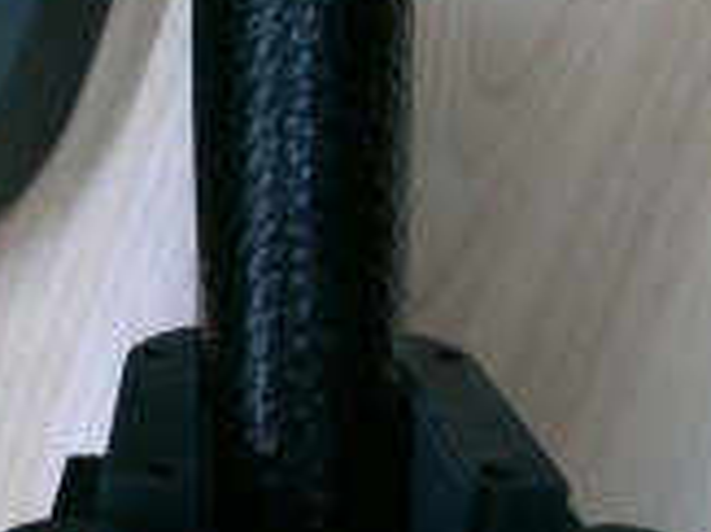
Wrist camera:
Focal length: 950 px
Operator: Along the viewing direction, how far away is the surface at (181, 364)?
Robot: 104 millimeters
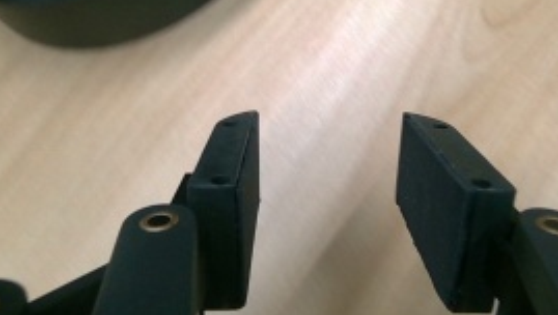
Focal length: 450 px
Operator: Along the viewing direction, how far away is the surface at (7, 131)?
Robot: 178 millimeters
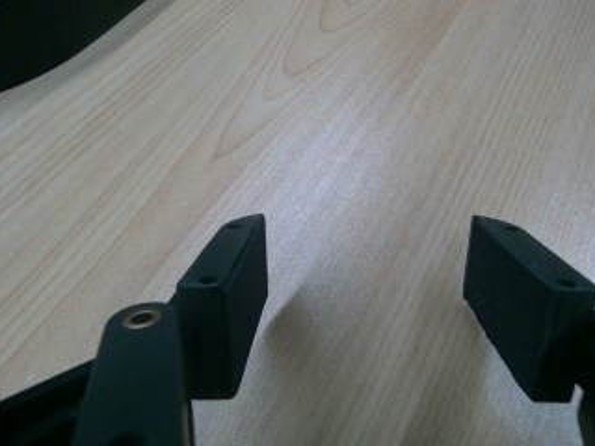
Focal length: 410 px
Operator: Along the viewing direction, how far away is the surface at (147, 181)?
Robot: 145 millimeters
